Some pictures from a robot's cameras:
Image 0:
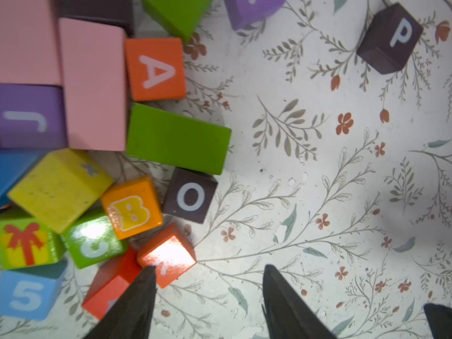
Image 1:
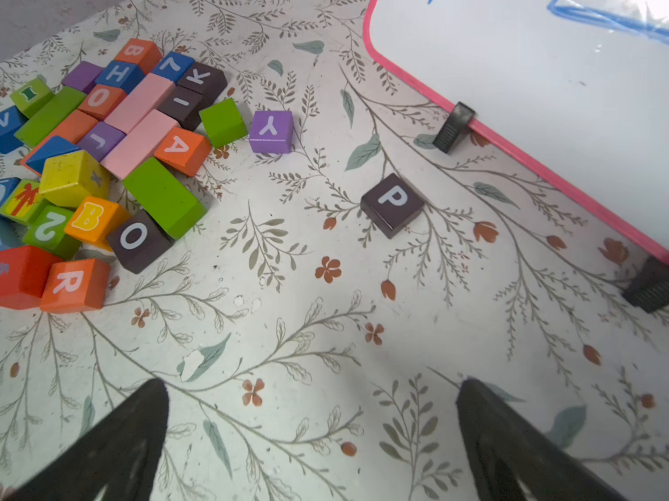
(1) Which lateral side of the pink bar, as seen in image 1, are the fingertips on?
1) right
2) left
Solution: 1)
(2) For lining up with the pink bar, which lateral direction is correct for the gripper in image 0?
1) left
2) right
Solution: 1)
